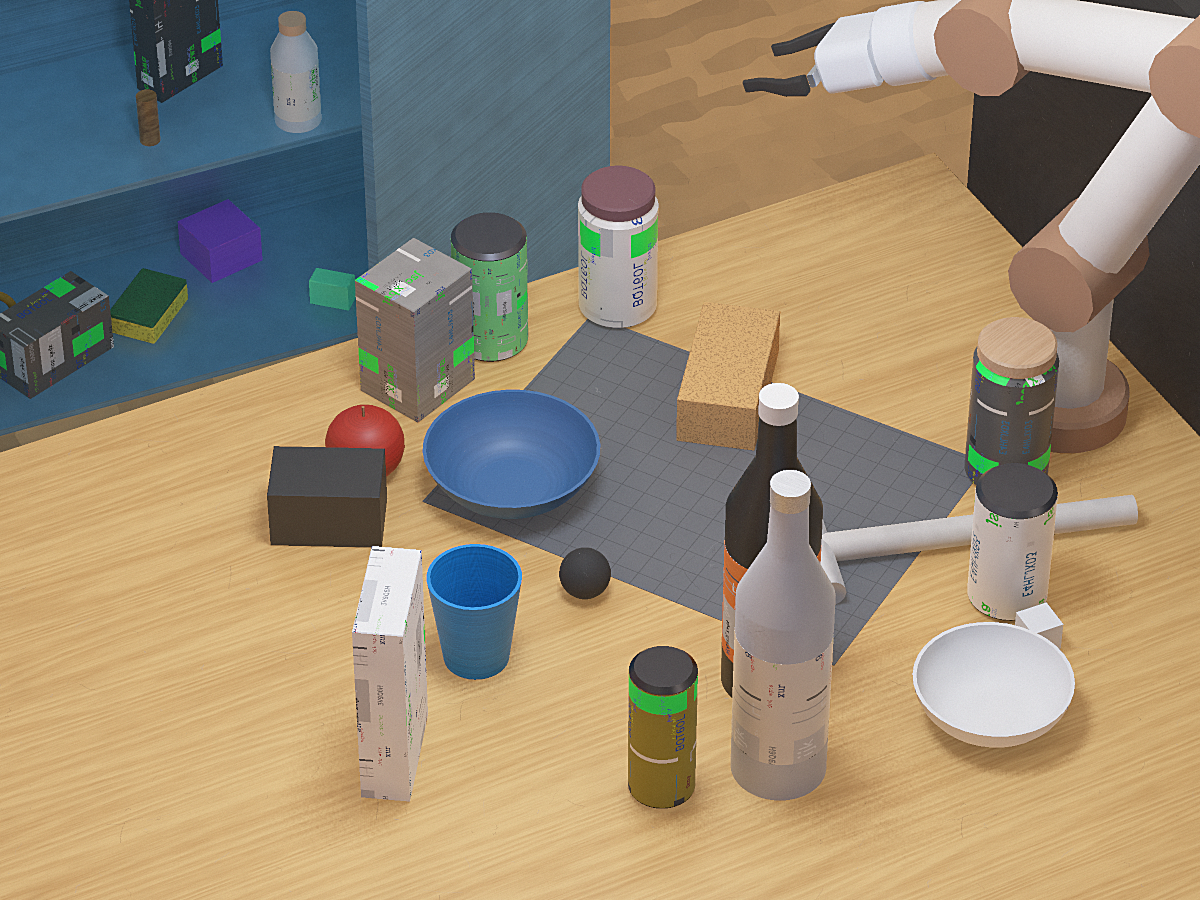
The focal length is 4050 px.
[INFO] camera depth of the can at pixel (495, 282): 3.50 m
[INFO] the can at pixel (495, 282) → the jar at pixel (1011, 396) length: 0.47 m
[INFO] nearer item, point (573, 253) vs the jar at pixel (1011, 396): the jar at pixel (1011, 396)
[INFO] the box at pixel (327, 496) camera distance: 3.35 m
[INFO] lens-to-point (268, 373) distance: 3.56 m
